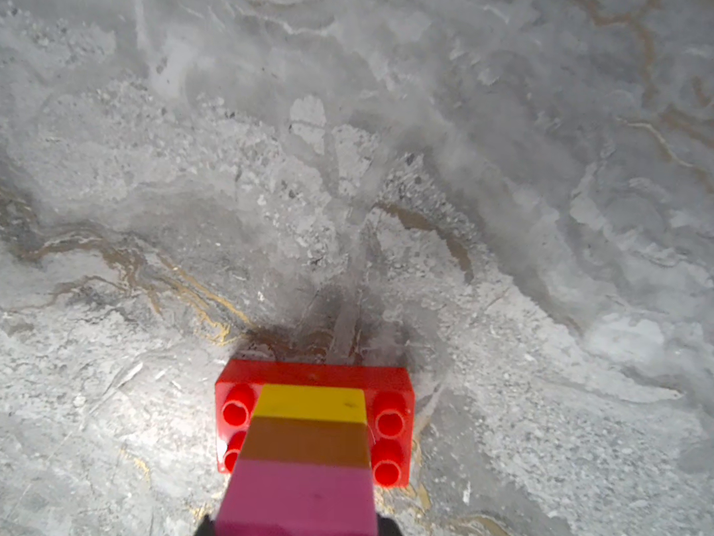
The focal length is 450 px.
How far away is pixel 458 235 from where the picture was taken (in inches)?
5.80

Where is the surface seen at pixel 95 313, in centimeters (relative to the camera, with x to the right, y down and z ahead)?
(-9.2, 1.5, 14.5)

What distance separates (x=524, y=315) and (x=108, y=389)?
0.483ft

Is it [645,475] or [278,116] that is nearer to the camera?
[278,116]

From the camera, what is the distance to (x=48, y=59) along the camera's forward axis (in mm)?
130

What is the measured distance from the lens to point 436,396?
0.157 metres

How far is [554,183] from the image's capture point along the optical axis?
14.6cm

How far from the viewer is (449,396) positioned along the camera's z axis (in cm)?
15.7

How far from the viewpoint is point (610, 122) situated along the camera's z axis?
0.144m

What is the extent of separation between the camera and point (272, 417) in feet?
0.387

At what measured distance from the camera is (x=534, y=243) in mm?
149

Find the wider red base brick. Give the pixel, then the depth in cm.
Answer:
(309, 375), 14.5 cm

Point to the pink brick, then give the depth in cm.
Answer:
(296, 496), 9.0 cm

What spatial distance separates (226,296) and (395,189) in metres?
0.064

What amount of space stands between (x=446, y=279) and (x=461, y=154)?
37 millimetres

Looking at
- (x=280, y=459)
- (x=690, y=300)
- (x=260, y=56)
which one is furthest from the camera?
(x=690, y=300)

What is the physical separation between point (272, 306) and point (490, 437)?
88 mm

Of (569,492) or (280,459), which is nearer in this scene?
(280,459)

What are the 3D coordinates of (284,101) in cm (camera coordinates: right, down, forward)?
(-2.3, -4.7, 13.7)
